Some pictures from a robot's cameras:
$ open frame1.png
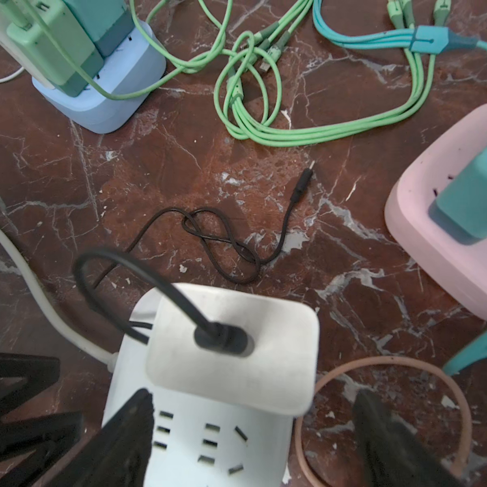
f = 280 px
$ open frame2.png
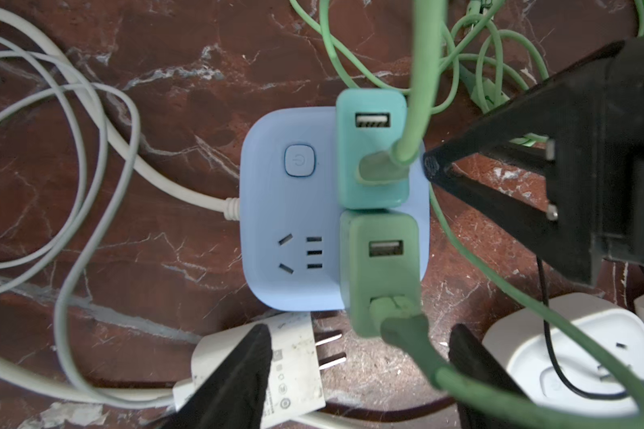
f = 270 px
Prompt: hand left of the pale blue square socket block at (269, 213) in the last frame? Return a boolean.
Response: False

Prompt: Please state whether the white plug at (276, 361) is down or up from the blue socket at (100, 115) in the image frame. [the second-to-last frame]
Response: Down.

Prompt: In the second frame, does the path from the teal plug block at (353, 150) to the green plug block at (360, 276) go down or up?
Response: Down.

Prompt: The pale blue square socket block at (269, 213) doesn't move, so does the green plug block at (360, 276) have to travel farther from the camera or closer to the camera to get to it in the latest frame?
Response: Farther.

